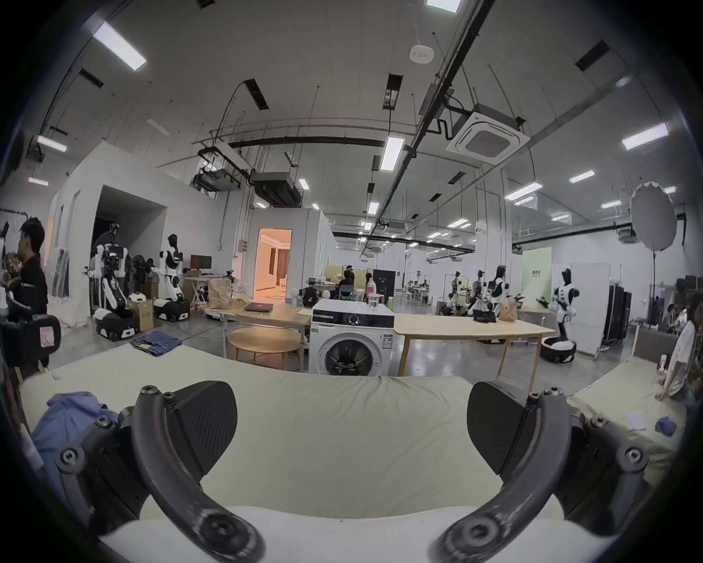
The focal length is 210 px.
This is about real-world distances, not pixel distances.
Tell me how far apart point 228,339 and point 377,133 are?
18.689 feet

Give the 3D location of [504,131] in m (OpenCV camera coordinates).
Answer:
(2.052, -2.017, 1.785)

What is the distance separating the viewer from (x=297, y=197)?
5.963 meters

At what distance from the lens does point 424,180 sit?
283.65 inches

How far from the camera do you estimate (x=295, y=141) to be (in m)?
3.343

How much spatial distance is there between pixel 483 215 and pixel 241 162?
693.2 cm

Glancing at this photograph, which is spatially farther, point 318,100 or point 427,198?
point 427,198

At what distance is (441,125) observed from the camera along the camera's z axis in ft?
11.324

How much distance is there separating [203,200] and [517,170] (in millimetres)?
9756

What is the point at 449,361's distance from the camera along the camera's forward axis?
8.918ft

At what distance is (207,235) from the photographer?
193.50 inches

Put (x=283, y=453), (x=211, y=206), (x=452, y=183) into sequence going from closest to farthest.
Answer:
(x=283, y=453) < (x=211, y=206) < (x=452, y=183)

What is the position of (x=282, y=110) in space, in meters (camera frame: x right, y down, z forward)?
(-1.766, -4.384, 3.946)

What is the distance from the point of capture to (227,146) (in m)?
2.983

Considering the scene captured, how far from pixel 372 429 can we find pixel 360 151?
7.190 metres

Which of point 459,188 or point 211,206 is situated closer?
point 211,206

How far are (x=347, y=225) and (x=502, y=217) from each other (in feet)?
19.610

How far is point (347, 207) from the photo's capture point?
8580 mm

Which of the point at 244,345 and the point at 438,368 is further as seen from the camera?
the point at 438,368

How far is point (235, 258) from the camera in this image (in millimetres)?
5581

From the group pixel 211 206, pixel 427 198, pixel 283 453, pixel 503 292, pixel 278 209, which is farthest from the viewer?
pixel 427 198

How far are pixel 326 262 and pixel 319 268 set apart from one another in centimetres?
81.8

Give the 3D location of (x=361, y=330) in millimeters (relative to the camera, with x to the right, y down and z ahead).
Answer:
(71, 327, 1387)
